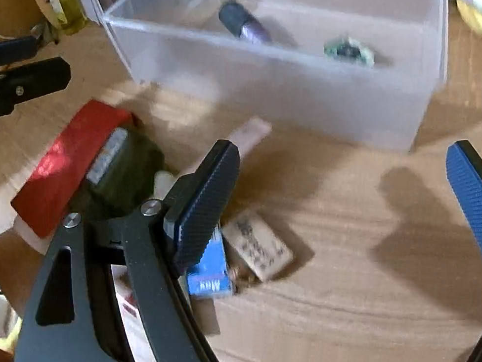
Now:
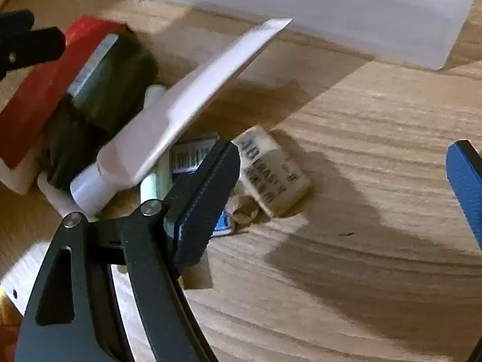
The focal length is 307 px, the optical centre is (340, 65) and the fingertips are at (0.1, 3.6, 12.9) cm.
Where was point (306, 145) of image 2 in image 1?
[290, 224]
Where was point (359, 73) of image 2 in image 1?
[335, 158]
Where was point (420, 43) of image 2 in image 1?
[390, 128]
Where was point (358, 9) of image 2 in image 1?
[334, 97]
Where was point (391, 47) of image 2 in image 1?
[363, 133]
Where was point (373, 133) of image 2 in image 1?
[347, 211]
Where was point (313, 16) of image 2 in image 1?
[295, 105]
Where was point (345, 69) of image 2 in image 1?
[323, 155]
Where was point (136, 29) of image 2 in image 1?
[140, 114]
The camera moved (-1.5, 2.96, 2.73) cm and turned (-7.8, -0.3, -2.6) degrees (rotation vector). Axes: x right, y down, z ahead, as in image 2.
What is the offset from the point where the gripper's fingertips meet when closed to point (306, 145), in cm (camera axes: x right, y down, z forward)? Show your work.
In image 1: (290, 224)
Lens distortion: too large to triangulate
Estimated depth: about 14.5 cm
Right of the camera: about -1.7 cm
Down from the camera: about 3.9 cm
Offset = (right, down, depth) - fingertips = (-1.7, 3.9, 14.5) - (0.1, 3.6, 12.9) = (-1.8, 0.3, 1.6) cm
If I closed now, would that point be between the fingertips? maybe
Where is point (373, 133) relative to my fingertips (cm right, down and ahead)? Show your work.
In image 1: (347, 211)
Lens distortion: too large to triangulate
Estimated depth: about 15.0 cm
Right of the camera = (x - centre x) * depth / focal length = (373 - 340) * 15.0 / 307 = 1.6 cm
Down from the camera = (y - centre y) * depth / focal length = (133 - 65) * 15.0 / 307 = 3.3 cm
Offset = (right, down, depth) - fingertips = (1.6, 3.3, 15.0) - (0.1, 3.6, 12.9) = (1.5, -0.3, 2.1) cm
If I closed now, would that point be between the fingertips? no
